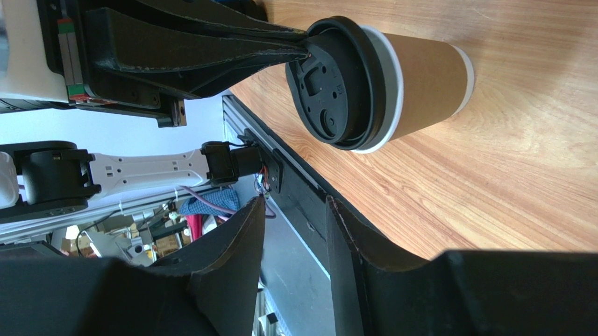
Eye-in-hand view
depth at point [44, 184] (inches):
15.0
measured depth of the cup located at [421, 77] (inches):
7.4
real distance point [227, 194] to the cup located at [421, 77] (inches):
32.7
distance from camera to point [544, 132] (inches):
7.7
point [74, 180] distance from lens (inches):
15.9
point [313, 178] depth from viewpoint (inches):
19.7
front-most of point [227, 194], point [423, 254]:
point [423, 254]
